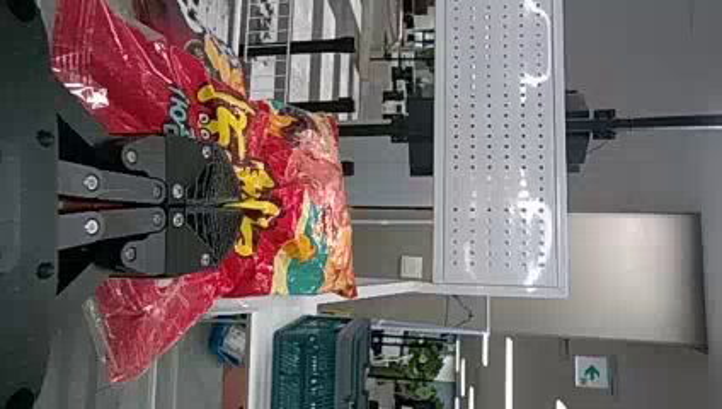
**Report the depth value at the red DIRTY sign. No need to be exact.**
I don't see a red DIRTY sign.

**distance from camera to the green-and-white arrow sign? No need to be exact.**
The distance between the lens and the green-and-white arrow sign is 2.8 meters.

